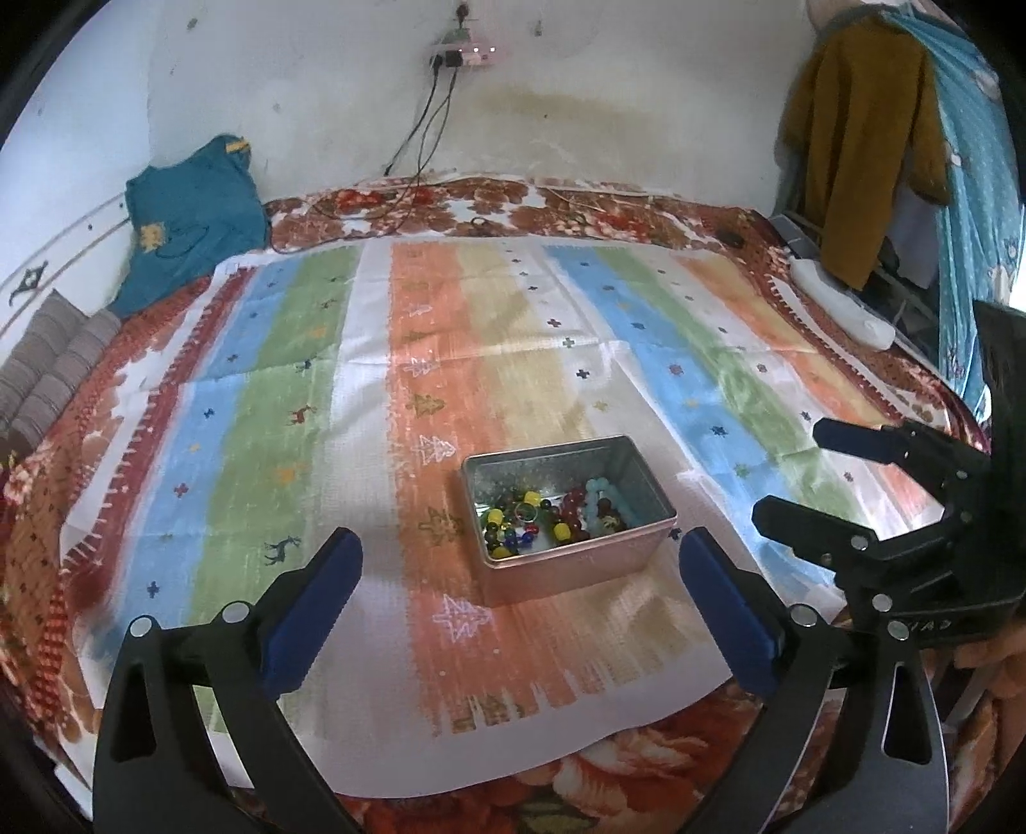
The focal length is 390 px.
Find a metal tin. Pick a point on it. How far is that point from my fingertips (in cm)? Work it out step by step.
Where the fingertips would meet: pixel (519, 526), depth ≈ 13.1 cm
Metal tin: pixel (550, 470), depth ≈ 32.0 cm
Forward = object depth − fingertip depth = 32.0 − 13.1 = 18.9 cm
Right of the fingertips ≈ 2.5 cm
Down from the fingertips ≈ 0.4 cm
Distance = √(forward² + right² + down²) = √(18.9² + 2.5² + 0.4²) = 19.1 cm
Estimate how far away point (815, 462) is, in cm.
40.8
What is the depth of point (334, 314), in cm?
51.3
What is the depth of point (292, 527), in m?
0.280
